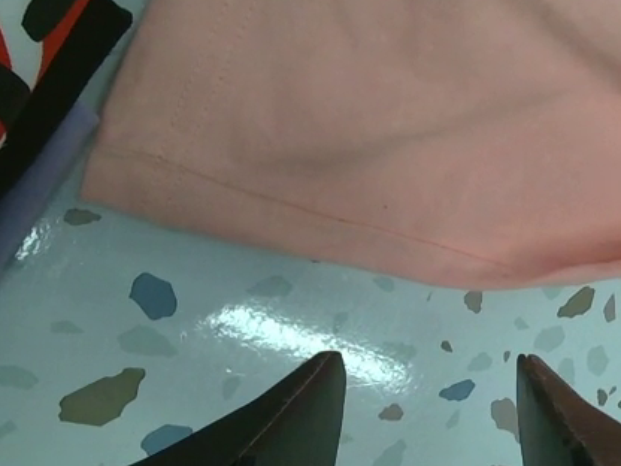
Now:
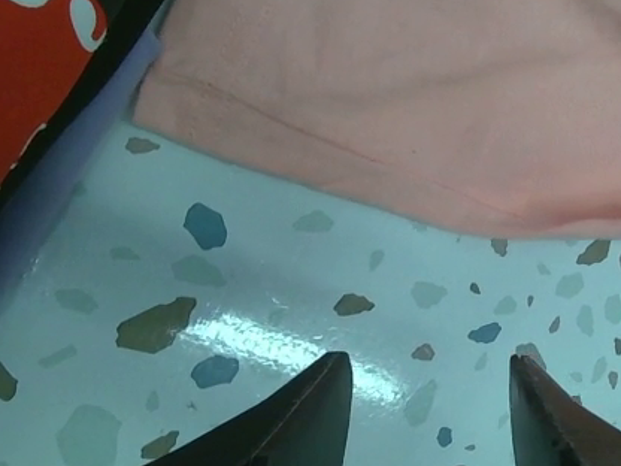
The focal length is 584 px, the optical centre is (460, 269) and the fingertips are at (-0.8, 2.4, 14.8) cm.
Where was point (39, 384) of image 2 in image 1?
out of view
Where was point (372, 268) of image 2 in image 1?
[336, 330]
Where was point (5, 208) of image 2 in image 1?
out of view
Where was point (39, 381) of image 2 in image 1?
out of view
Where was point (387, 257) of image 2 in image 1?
[351, 319]
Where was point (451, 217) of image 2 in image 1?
[428, 270]
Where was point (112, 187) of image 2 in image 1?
[50, 260]
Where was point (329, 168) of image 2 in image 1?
[293, 230]
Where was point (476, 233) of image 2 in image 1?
[454, 286]
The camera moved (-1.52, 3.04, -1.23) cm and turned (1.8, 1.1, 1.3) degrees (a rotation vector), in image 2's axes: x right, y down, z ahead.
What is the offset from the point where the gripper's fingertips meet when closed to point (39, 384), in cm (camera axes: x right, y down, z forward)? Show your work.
Same point in image 1: out of view, so can't triangulate
Estimated depth ≈ 17.9 cm
Right of the camera ≈ -13.1 cm
Down from the camera ≈ 3.6 cm
From the fingertips = (right, down, depth) − fingertips = (-13.1, 3.6, 17.9) − (-0.8, 2.4, 14.8) = (-12.3, 1.2, 3.1) cm
Between the fingers? no
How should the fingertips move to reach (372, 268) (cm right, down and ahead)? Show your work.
Same point in image 1: (336, 330)
Lens distortion: small
With the camera's turn undone = (336, 330) rotated by (-1.8, -1.1, -1.3) degrees = (325, 352)
Disparity in y = 352 − 268 = 84 px
Pixels from centre = 352 − 269 = 83 px
Depth = (focal length × move down − pixels from centre × move ahead) / disparity = (584 × 3.04 − 83 × (-1.23)) / 84 = (1775.36 − (-102.09)) / 84 = 1877.45 / 84 = 22.4 cm
Right of the camera = (x − centre x) × depth / focal length = (372 − 460) × 22.4 / 584 = -3.4 cm
Down from the camera = (y − centre y) × depth / focal length = (268 − 269) × 22.4 / 584 = 0.0 cm
From the fingertips = (right, down, depth) − fingertips = (-3.4, 0.0, 22.4) − (-0.8, 2.4, 14.8) = (-2.6, -2.4, 7.6) cm
Between the fingers? no
